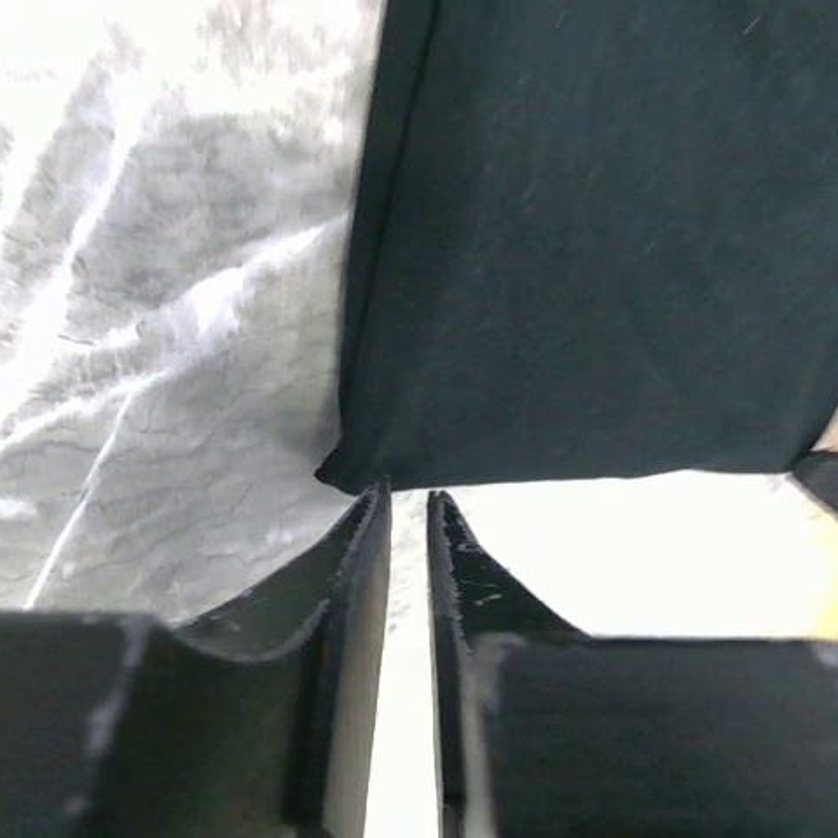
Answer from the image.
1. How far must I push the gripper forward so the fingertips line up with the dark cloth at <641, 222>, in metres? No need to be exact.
0.08
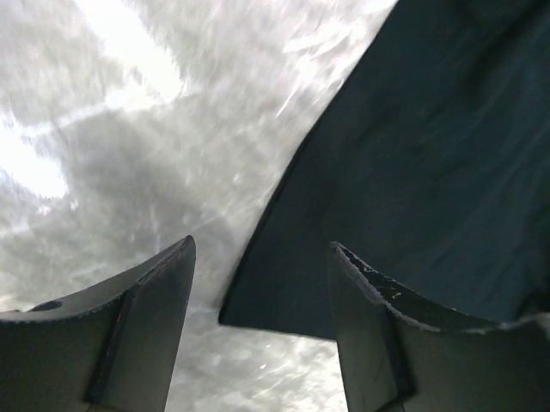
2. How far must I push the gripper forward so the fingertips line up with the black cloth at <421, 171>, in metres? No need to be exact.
0.09
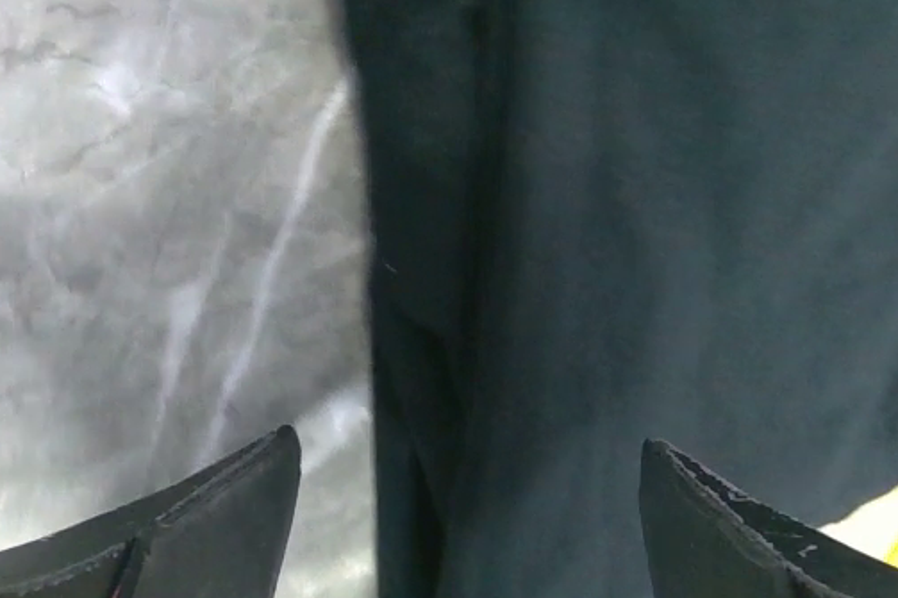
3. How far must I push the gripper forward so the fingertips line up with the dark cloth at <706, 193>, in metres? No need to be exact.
0.06
